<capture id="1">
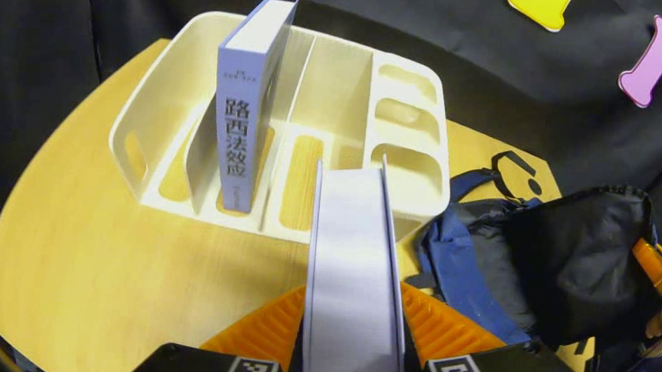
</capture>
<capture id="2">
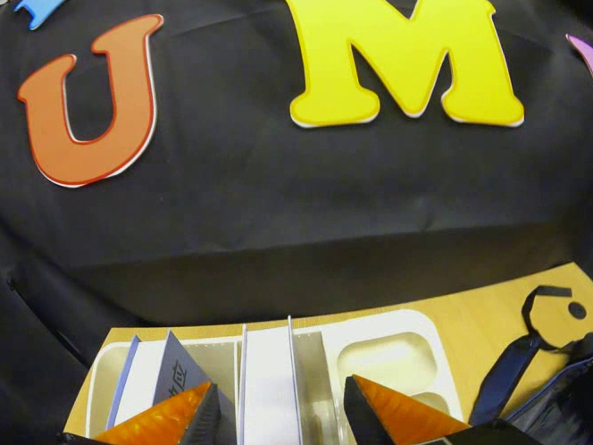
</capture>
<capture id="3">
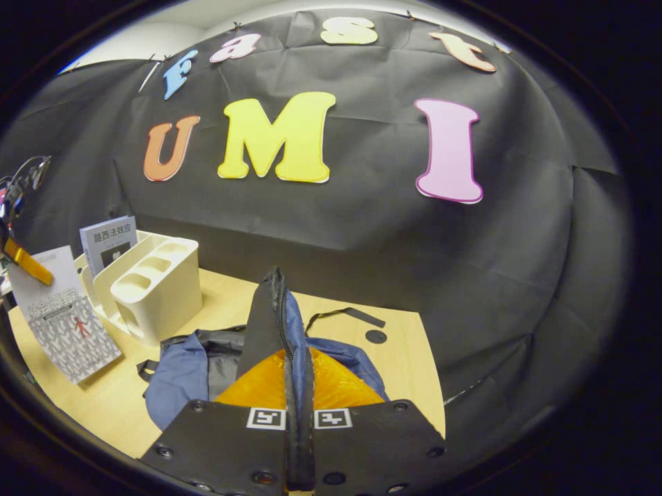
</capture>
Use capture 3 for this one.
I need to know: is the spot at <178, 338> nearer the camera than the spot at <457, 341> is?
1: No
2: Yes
2: Yes
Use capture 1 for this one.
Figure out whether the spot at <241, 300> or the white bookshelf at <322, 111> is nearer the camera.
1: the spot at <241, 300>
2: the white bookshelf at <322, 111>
1: the spot at <241, 300>
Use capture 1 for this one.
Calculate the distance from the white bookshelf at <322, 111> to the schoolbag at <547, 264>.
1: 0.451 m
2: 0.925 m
1: 0.451 m
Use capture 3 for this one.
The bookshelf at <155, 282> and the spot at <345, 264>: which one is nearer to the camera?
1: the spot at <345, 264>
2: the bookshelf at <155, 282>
2: the bookshelf at <155, 282>
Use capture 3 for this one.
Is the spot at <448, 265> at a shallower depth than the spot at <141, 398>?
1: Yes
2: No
2: No
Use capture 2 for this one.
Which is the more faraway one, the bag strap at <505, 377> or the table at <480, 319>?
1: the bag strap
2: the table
2: the table
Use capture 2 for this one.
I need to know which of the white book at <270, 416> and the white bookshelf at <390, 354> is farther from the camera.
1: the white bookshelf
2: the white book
1: the white bookshelf
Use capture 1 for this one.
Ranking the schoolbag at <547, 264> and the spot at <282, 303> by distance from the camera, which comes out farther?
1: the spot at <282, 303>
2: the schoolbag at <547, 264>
2: the schoolbag at <547, 264>
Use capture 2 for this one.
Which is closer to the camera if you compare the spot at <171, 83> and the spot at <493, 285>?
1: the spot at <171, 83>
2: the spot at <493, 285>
1: the spot at <171, 83>
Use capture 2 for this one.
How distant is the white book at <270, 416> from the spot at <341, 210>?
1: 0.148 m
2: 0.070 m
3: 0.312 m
3: 0.312 m
